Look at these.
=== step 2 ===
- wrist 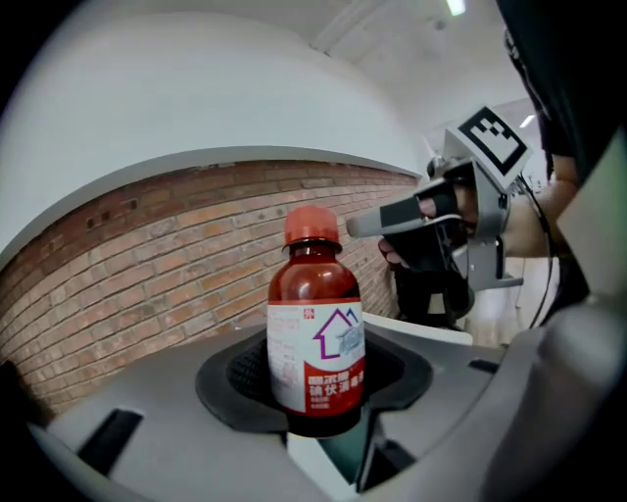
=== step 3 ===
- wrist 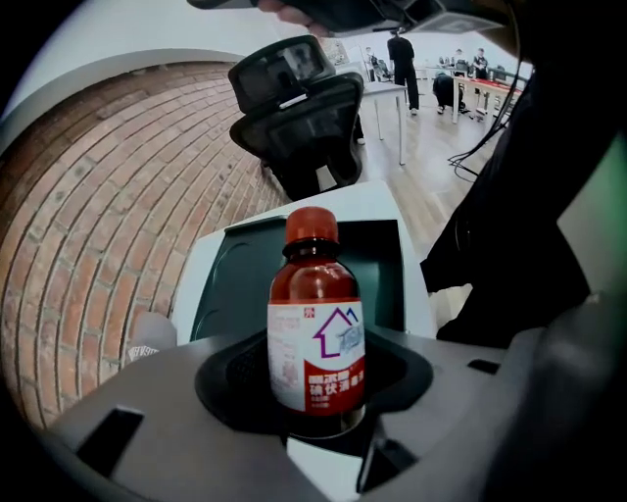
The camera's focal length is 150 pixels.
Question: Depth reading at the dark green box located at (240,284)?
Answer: 182 mm

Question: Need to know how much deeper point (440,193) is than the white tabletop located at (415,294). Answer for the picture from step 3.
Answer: 776 mm

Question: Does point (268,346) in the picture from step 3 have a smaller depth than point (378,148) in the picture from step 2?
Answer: yes

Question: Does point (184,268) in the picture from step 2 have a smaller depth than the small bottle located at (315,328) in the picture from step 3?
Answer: no

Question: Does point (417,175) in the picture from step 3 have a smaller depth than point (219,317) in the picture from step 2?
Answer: no

